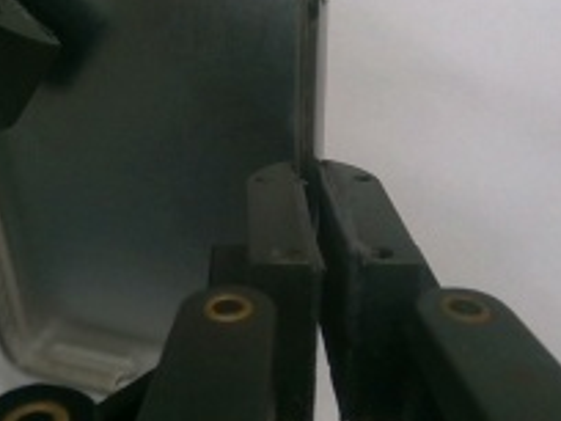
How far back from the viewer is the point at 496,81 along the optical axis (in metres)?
0.250

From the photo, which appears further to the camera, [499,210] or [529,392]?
[499,210]

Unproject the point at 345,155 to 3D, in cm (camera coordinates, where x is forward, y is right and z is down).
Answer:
(23.3, 2.5, -2.2)

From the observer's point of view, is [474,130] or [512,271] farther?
[474,130]

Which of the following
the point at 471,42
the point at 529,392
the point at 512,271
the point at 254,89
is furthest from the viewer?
the point at 471,42

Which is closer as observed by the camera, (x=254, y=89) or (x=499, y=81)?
(x=254, y=89)

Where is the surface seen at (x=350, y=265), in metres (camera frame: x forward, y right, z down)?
(0.076, 0.009, 0.007)

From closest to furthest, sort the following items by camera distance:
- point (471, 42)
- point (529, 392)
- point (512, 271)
point (529, 392) → point (512, 271) → point (471, 42)

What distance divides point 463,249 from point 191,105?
0.458 feet

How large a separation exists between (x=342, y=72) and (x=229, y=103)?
0.161 metres

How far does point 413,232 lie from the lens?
216 millimetres

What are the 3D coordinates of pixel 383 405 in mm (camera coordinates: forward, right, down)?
(77, 13, 25)

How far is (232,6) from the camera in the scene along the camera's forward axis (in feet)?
0.312

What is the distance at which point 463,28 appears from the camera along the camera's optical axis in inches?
10.43

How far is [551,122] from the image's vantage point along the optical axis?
24.0 cm

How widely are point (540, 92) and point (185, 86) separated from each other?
19.3cm

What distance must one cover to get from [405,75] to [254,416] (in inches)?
8.62

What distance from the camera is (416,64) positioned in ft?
0.835

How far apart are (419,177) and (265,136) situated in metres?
0.136

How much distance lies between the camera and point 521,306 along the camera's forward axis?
20.2 centimetres

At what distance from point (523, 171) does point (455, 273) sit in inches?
2.06

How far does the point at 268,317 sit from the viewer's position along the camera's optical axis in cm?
6.6

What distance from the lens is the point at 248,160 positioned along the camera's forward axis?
4.17 inches
